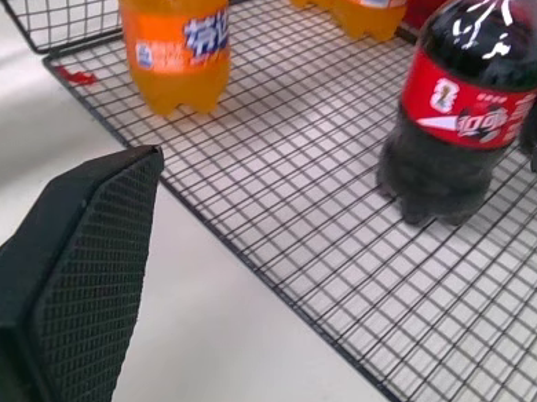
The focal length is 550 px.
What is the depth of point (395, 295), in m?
0.263
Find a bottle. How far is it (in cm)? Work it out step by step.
Position in the image: (478, 68)
Edge pixels: (414, 56), (536, 96)
Span in the image = sqrt((536 - 414)^2 + (96 - 56)^2) = 128 px
Physical span ≈ 5.7 cm
Distance = focal length * physical span / span in the image = 550 * 5.7 / 128 = 24.5 cm
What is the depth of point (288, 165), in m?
0.321
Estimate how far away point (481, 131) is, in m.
0.250
